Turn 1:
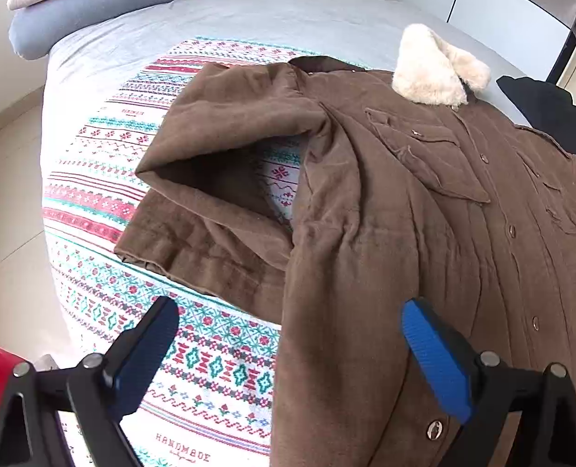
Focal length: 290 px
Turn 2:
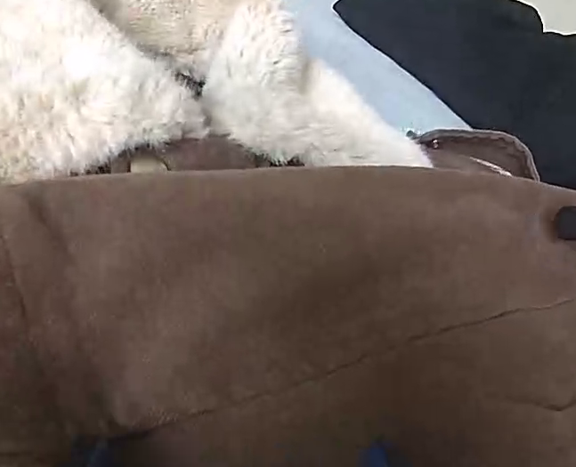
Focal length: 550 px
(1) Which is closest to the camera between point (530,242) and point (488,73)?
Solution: point (530,242)
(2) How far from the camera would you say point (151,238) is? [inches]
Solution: ~5.7 inches
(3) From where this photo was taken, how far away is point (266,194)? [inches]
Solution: ~6.5 inches
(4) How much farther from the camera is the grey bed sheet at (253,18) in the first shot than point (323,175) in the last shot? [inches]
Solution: 15.2 inches
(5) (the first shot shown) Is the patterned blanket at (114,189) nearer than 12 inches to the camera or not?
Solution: yes
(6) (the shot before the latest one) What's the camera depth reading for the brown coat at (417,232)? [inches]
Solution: ~7.8 inches
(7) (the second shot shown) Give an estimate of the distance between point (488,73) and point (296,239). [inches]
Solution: ~17.3 inches
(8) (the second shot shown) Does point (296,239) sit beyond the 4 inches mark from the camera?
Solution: yes
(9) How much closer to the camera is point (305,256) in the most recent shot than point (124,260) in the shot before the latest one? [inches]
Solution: 1.7 inches
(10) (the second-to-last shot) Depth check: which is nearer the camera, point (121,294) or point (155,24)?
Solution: point (121,294)
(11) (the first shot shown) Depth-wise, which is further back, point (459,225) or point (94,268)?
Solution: point (459,225)
